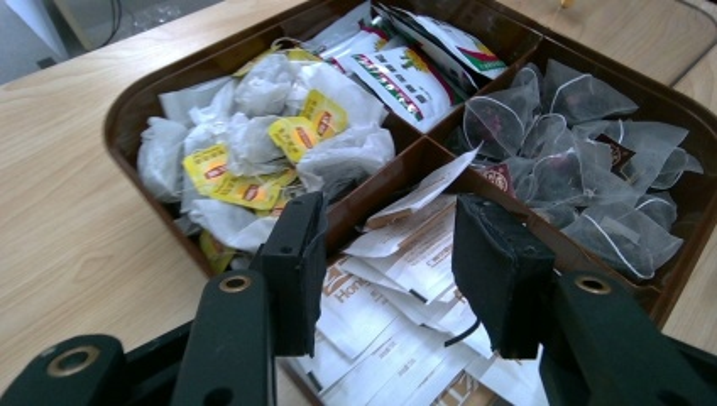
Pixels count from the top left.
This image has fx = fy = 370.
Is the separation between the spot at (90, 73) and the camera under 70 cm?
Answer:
Yes.
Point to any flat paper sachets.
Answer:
(398, 286)
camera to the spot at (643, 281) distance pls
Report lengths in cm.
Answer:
Approximately 16.3 cm.
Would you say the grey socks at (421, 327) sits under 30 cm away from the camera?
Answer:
Not in the image.
